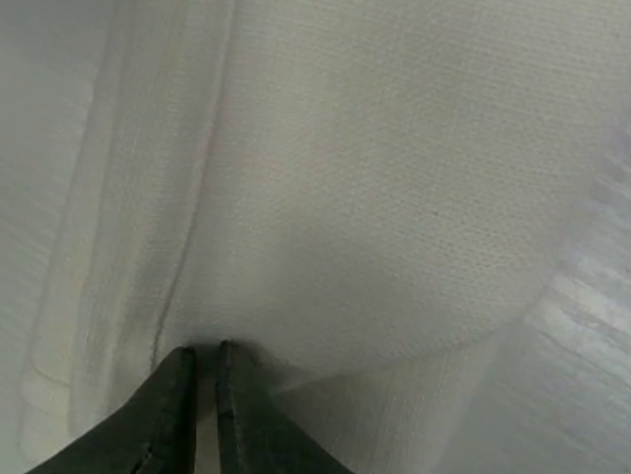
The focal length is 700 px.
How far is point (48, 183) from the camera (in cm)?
15.0
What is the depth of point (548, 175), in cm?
12.1
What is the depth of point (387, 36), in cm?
12.1
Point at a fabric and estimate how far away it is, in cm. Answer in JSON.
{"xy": [382, 46], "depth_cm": 12.1}
